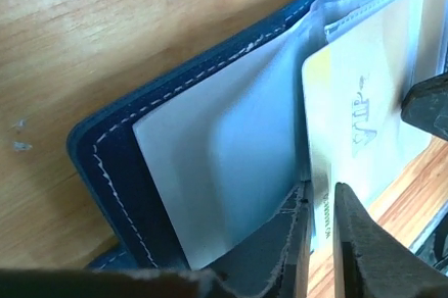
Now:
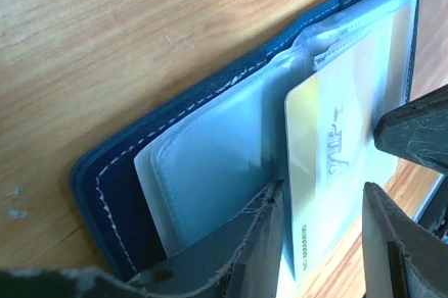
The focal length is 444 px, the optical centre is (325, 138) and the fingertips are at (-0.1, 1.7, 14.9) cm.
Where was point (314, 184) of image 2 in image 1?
[338, 153]
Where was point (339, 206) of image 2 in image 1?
[367, 174]
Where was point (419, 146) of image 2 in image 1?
out of view
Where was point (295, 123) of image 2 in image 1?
[314, 92]
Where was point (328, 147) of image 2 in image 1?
[353, 116]
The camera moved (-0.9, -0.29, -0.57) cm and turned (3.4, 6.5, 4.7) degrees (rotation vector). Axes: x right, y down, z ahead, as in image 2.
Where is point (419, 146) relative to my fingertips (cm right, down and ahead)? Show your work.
Same point in image 1: out of view, so can't triangulate
Estimated depth ≈ 17.9 cm
Right of the camera = (x − centre x) × depth ÷ focal length = (419 − 325) × 17.9 ÷ 444 = 3.8 cm
Down from the camera = (y − centre y) × depth ÷ focal length = (146 − 138) × 17.9 ÷ 444 = 0.3 cm
Offset = (right, down, depth) − fingertips = (3.8, 0.3, 17.9) − (-0.1, 1.7, 14.9) = (3.9, -1.4, 3.0) cm
Would closing now pinch that exact spot? no
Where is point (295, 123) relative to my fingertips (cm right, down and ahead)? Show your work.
Same point in image 1: (314, 92)
Lens distortion: small
Without the rotation = (314, 92) rotated by (-3.4, -6.5, -4.7) degrees = (261, 121)
Parallax in x = 261 − 295 = -34 px
Pixels from centre = 261 − 325 = -64 px
Depth = (focal length × move right − pixels from centre × move ahead) ÷ parallax = (444 × (-0.9) − (-64) × (-0.57)) ÷ (-34) = (-399.6 − 36.48) ÷ (-34) = -436.08 ÷ (-34) = 12.8 cm
Right of the camera = (x − centre x) × depth ÷ focal length = (295 − 325) × 12.8 ÷ 444 = -0.9 cm
Down from the camera = (y − centre y) × depth ÷ focal length = (123 − 138) × 12.8 ÷ 444 = -0.4 cm
Offset = (right, down, depth) − fingertips = (-0.9, -0.4, 12.8) − (-0.1, 1.7, 14.9) = (-0.8, -2.1, -2.1) cm
Would closing now pinch that exact spot? no
